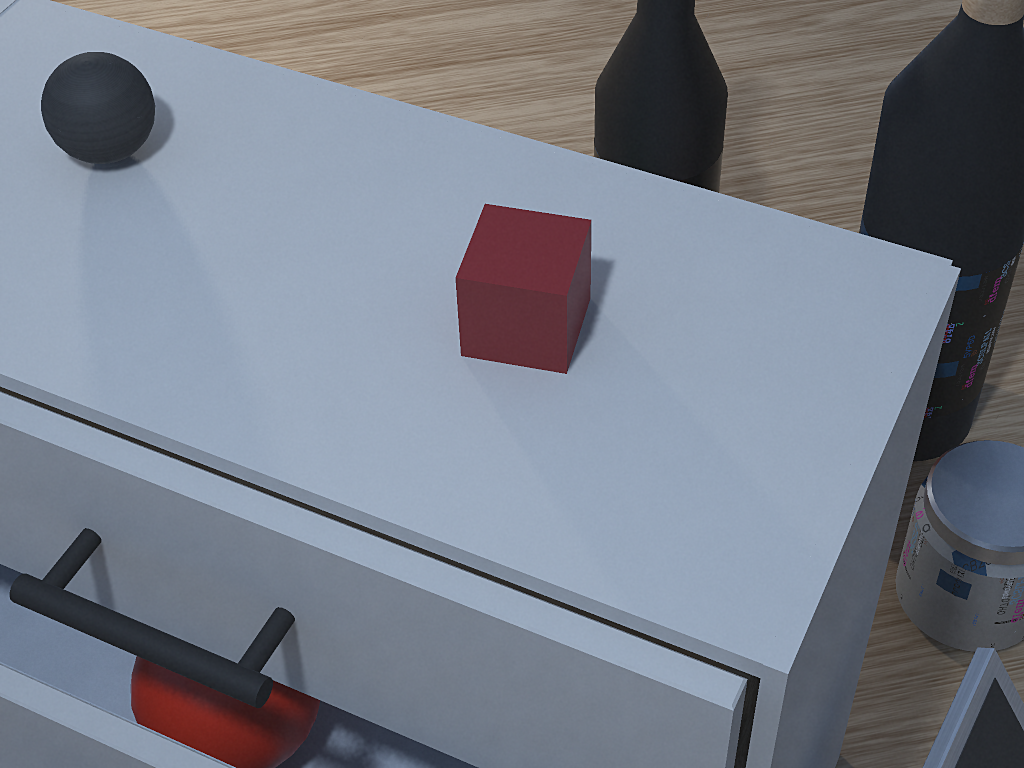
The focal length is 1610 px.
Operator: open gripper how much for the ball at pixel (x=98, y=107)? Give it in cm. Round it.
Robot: Just about 4 cm.
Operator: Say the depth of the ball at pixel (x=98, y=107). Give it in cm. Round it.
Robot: Estimated at 60 cm.
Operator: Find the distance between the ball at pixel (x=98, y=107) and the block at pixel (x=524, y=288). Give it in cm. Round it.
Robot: They're about 19 cm apart.
